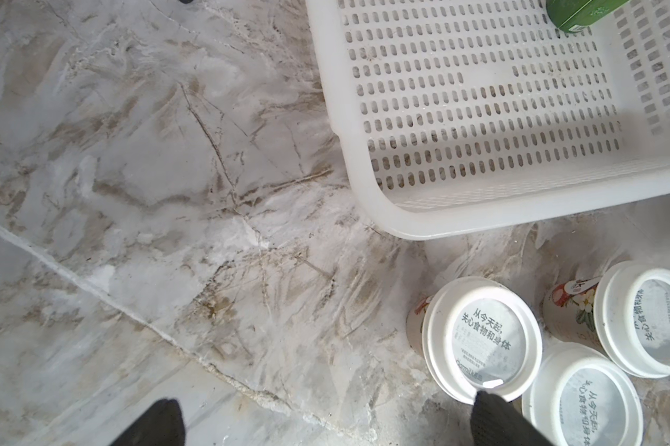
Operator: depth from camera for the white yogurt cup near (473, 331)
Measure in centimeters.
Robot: Approx. 21.5 centimeters.
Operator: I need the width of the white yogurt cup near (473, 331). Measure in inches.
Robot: Approx. 2.7 inches.
